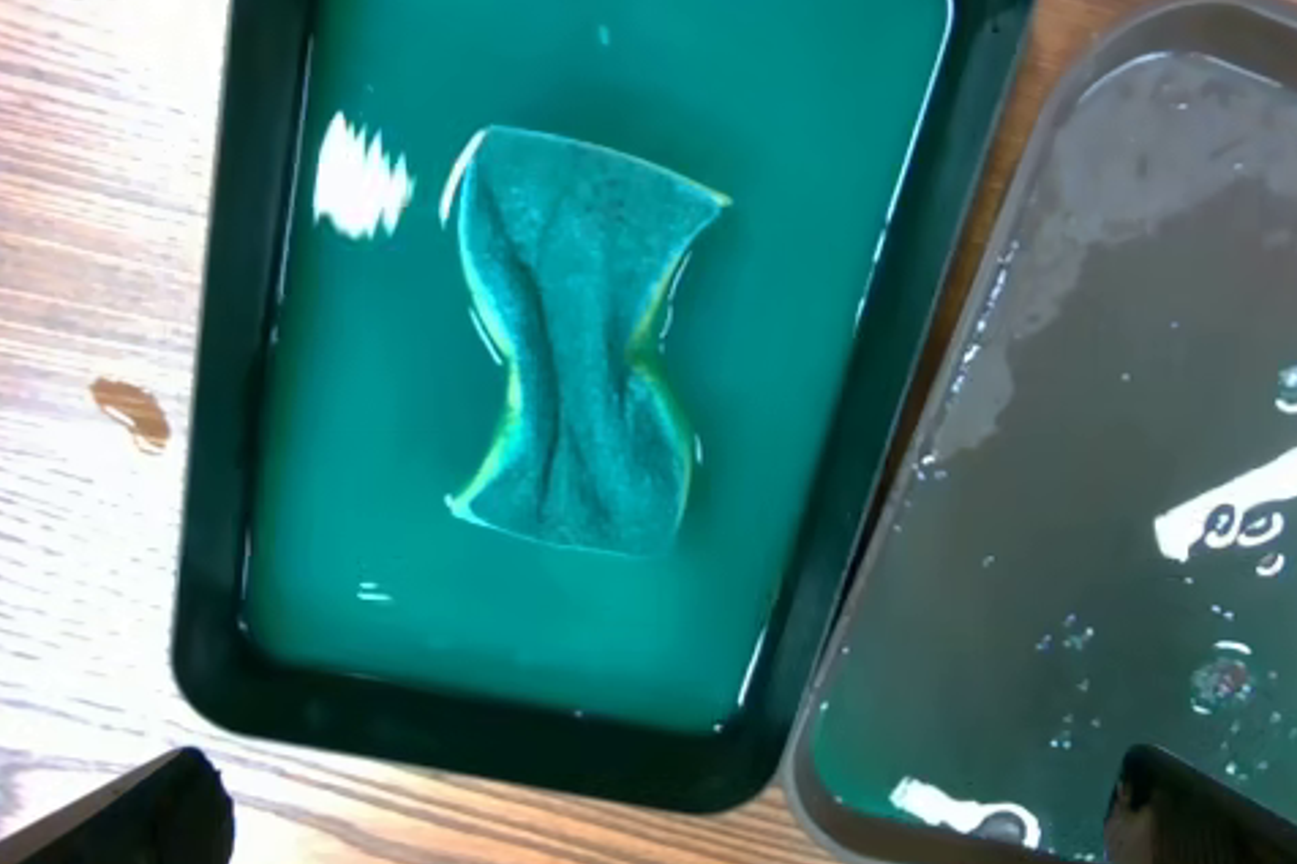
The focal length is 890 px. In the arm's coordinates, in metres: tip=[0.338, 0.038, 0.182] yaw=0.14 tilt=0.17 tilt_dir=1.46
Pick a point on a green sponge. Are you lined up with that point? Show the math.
Green sponge: pixel (579, 222)
Going straight down, the gripper lands at: (645, 439)
Gap right in the picture ≈ -0.017 m
Gap up in the picture ≈ 0.059 m
Picture right, in the arm's axes = (cos(yaw), sin(yaw)) = (cos(0.14), sin(0.14)) = (0.990, 0.140)
Picture up, in the arm's axes = (-sin(yaw), cos(yaw)) = (-0.140, 0.990)
Move = gap right * picture right + gap up * picture up = -0.017 * (0.990, 0.140) + 0.059 * (-0.140, 0.990) = (-0.025, 0.056) m
New position = tip + move = (0.338, 0.038) + (-0.025, 0.056) = (0.313, 0.094) m
Length of the move = sqrt((-0.025)^2 + 0.056^2) = 0.061 m
Lined up (within 0.02 m)? 0.061 >= 0.02, so no
